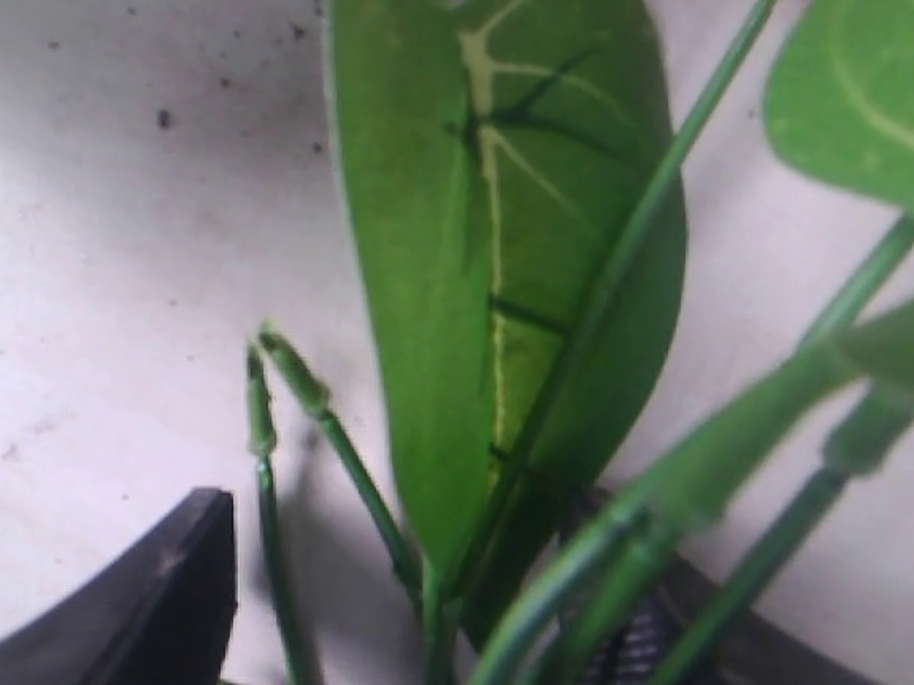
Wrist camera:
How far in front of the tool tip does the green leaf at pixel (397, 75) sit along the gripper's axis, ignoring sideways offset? about 0.6 centimeters
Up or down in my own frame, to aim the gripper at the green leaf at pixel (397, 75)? up
